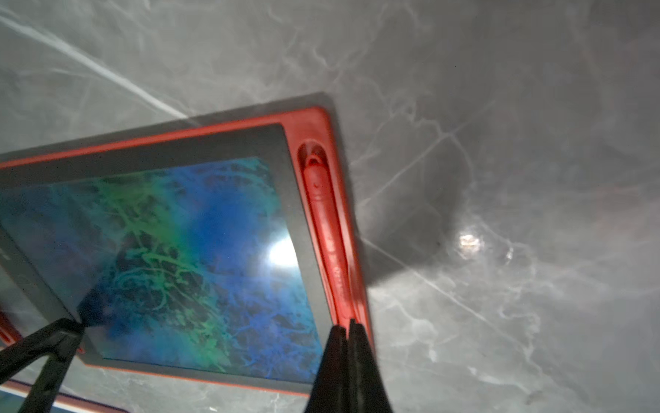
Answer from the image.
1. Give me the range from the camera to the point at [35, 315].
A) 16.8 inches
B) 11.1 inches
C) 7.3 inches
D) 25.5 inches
C)
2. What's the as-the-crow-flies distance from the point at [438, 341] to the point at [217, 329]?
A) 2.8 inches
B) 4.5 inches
B)
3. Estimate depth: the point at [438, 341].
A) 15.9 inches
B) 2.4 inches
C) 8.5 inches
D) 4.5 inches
D)
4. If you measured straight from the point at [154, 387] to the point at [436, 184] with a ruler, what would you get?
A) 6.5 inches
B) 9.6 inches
B)
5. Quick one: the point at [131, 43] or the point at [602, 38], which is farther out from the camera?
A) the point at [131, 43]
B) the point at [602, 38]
A)
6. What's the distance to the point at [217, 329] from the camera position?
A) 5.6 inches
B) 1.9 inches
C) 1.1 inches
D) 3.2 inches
A)
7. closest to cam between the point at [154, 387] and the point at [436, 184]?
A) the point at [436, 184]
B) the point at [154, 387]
A)
